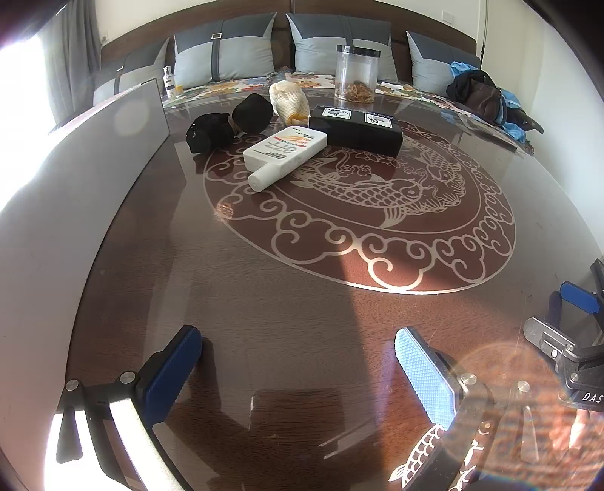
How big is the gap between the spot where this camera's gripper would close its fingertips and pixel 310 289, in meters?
0.021

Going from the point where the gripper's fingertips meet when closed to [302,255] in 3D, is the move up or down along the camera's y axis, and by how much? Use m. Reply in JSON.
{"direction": "up", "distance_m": 0.039}

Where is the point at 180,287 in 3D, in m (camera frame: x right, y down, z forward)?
(-0.073, 0.016, 0.133)

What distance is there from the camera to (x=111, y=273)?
0.139 m

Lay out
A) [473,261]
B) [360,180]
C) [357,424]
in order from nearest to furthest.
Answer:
[357,424] < [473,261] < [360,180]

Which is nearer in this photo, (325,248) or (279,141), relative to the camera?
(325,248)

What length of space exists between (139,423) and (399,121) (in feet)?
1.463

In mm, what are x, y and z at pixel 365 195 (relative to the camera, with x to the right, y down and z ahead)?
(58, -55, 183)

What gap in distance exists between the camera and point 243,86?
73.1cm

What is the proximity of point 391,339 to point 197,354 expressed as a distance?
0.335 ft

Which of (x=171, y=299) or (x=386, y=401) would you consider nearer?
(x=386, y=401)

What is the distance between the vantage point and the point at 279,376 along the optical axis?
0.104 meters

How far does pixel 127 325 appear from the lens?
0.116m

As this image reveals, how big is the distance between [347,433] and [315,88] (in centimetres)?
59.3

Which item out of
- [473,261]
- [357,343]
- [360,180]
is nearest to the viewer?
[357,343]

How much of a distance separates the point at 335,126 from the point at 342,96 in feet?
0.783

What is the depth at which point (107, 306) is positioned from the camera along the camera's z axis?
0.123 metres

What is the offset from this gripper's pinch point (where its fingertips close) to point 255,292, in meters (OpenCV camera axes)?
(-0.023, -0.017, 0.001)

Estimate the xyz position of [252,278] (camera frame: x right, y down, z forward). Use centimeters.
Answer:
(-2.6, 1.0, 13.8)

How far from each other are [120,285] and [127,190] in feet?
0.411

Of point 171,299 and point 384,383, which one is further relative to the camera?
point 171,299

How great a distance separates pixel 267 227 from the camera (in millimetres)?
162

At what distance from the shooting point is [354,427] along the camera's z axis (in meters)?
0.088

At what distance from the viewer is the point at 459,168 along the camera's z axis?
227mm

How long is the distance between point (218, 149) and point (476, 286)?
0.286m

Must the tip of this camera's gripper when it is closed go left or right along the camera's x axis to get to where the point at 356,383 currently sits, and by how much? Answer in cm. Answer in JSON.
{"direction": "right", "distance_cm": 3.0}

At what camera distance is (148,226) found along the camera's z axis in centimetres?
16.6
